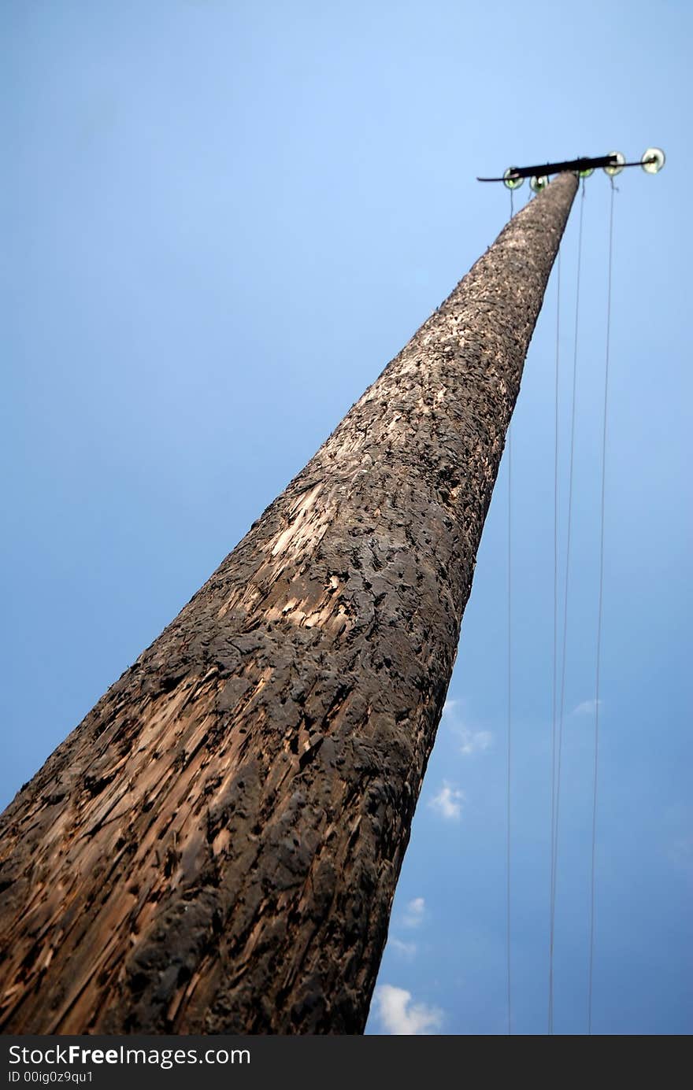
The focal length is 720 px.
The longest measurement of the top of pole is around 120 cm.
